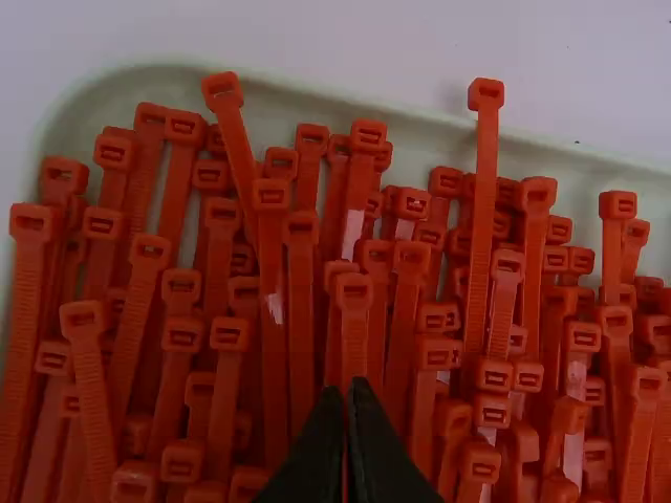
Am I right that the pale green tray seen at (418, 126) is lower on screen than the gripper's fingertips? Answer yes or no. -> No.
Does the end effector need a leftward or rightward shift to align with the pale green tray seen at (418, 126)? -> I'd say right.
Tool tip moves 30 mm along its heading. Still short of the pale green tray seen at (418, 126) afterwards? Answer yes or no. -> yes
